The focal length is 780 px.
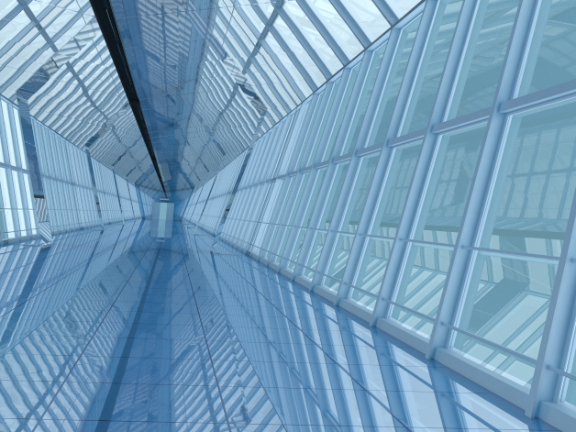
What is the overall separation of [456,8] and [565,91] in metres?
28.0

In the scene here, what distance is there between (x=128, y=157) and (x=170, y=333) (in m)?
36.0

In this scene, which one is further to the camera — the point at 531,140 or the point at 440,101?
the point at 531,140

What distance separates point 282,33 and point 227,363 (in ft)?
24.1

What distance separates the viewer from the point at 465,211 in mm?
7390

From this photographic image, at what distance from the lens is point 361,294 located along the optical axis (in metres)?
24.3

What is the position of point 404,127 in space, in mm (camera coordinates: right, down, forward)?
(4044, -3021, 27096)

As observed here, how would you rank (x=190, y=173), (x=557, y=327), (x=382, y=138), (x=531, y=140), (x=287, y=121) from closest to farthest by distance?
(x=557, y=327)
(x=287, y=121)
(x=382, y=138)
(x=531, y=140)
(x=190, y=173)

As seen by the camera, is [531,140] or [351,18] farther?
[531,140]

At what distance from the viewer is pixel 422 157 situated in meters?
9.39

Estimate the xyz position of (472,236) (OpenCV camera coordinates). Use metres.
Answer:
(1.67, 0.16, 7.38)

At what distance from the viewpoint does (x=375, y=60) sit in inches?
1180

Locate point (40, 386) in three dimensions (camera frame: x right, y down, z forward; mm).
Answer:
(-1566, 1028, 5403)

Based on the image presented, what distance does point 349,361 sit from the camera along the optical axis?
22.8 feet

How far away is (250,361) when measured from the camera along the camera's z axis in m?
6.69

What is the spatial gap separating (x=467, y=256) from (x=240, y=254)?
1653 centimetres

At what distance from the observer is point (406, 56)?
1170 inches

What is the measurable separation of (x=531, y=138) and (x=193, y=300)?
968 inches

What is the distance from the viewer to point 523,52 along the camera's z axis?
24.4 ft

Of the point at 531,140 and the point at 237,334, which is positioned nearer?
the point at 237,334

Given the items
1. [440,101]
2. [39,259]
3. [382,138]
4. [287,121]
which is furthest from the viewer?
[382,138]

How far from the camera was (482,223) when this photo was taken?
186 feet

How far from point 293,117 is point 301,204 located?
7045mm
